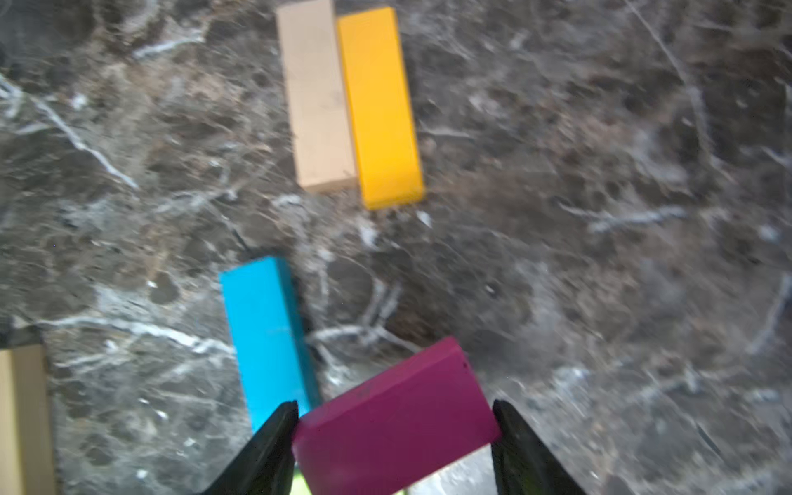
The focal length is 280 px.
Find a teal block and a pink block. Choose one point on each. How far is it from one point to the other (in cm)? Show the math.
Teal block: pixel (276, 370), depth ≈ 13.0 cm
Pink block: pixel (416, 418), depth ≈ 8.3 cm
Gap across the image ≈ 6.1 cm
Depth gap = 13.0 − 8.3 = 4.7 cm
Straight-line distance = √(gap across the image² + depth gap²) = √(6.1² + 4.7²) = 7.7 cm
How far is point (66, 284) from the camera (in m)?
0.154
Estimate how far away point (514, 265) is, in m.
0.143
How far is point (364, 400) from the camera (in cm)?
8.4
